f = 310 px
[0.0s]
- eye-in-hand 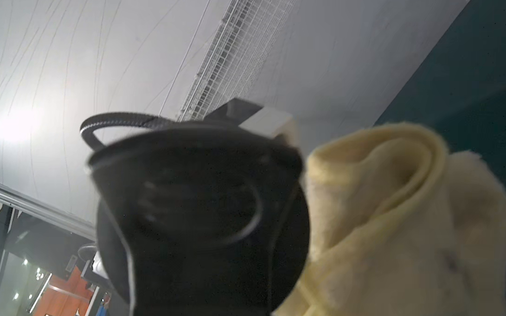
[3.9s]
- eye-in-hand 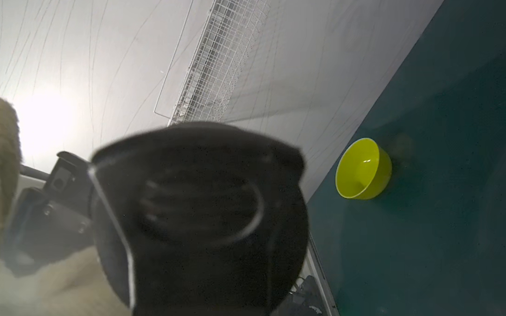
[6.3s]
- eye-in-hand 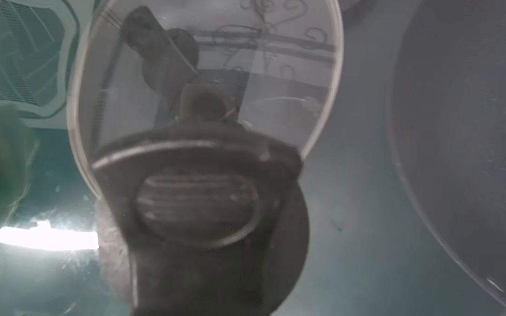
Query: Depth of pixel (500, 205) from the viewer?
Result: 30.7 cm.
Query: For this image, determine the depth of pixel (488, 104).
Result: It's 32.1 cm away.
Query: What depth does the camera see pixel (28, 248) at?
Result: Close to 43.9 cm.
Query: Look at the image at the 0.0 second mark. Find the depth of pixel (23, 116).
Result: 65.8 cm, roughly.
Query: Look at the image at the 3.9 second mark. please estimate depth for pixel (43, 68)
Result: It's 62.5 cm away.
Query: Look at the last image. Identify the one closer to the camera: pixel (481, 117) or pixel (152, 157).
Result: The nearer one is pixel (152, 157).
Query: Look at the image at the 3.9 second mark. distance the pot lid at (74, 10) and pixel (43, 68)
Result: Straight line: 14.8 cm.
